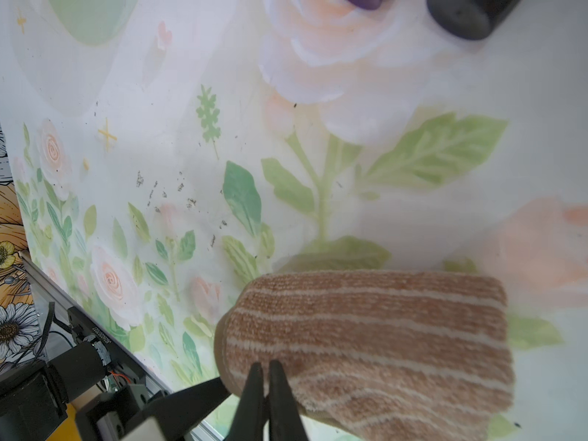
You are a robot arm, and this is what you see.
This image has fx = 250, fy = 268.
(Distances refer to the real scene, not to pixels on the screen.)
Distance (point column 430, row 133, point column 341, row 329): 9.4 cm
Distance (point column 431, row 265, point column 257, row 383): 10.5 cm
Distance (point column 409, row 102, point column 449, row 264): 7.7 cm
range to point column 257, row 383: 8.2 cm
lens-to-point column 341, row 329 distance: 10.9 cm
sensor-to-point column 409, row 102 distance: 12.6 cm
